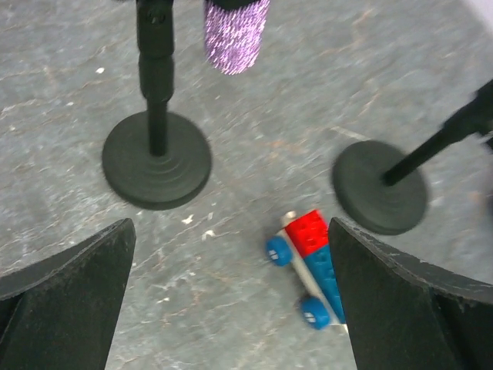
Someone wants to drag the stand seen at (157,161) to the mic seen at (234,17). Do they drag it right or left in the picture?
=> right
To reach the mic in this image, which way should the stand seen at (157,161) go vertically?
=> up
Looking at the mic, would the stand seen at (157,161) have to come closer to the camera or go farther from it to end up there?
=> closer
